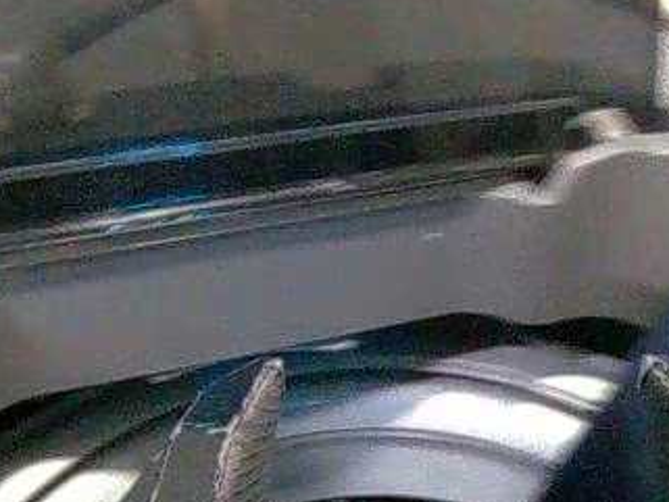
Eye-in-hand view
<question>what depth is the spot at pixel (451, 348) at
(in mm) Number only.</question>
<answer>459</answer>
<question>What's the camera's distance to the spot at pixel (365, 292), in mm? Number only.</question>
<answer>364</answer>
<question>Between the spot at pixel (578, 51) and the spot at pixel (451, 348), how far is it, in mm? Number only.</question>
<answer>170</answer>
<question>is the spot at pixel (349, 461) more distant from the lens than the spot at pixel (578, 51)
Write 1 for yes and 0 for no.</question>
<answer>1</answer>
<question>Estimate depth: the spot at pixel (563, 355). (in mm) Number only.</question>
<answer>455</answer>
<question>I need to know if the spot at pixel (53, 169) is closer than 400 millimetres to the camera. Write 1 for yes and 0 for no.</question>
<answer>1</answer>
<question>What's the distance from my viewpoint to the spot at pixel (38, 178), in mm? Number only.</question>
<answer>319</answer>
